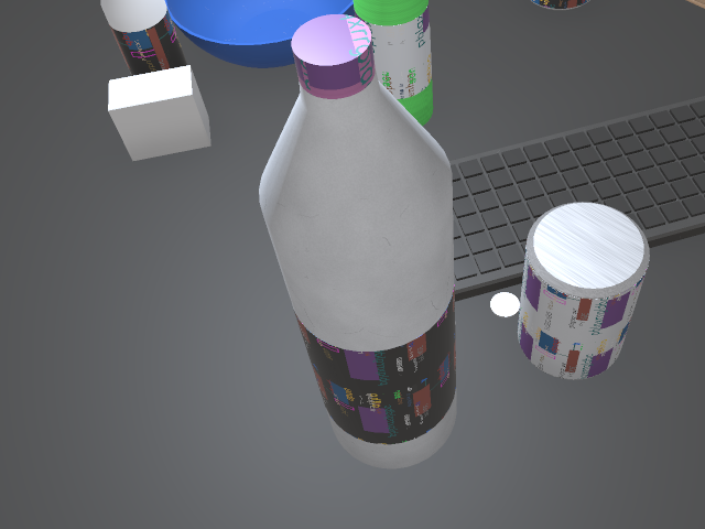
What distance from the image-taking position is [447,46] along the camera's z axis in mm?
760

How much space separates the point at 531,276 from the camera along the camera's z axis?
47.5cm

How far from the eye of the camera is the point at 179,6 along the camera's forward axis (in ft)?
2.513

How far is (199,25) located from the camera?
2.562ft

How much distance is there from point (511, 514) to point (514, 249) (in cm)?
19.7

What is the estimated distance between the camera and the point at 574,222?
1.571 feet

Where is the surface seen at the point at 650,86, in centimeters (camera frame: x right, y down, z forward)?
(27.1, -16.2, 69.7)

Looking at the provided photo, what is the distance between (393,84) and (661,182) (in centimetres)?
23.2

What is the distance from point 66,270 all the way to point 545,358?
1.273 ft

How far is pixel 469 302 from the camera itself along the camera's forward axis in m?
0.583

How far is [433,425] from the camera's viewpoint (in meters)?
0.483

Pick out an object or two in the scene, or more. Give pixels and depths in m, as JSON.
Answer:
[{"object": "box", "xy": [159, 112], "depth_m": 0.674}, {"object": "bottle", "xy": [366, 249], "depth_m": 0.326}, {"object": "keyboard", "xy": [659, 172], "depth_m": 0.614}, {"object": "can", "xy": [579, 288], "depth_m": 0.450}]

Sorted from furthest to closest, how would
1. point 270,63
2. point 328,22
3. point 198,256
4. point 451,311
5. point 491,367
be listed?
point 270,63 > point 198,256 > point 491,367 > point 451,311 > point 328,22

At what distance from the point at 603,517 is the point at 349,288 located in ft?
0.830

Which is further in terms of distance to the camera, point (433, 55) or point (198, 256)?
point (433, 55)

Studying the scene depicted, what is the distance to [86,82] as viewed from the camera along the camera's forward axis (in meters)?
0.788

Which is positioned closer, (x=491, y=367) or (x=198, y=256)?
(x=491, y=367)

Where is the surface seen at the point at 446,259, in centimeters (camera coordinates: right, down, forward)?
(4.5, -0.2, 36.9)
